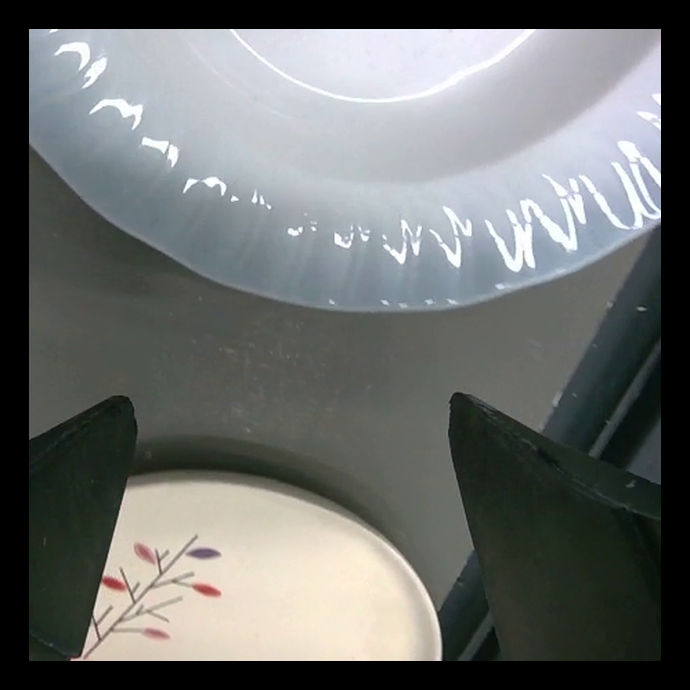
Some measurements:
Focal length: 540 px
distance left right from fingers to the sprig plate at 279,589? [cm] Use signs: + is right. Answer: -0.4
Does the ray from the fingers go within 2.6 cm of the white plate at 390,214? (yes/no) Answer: No
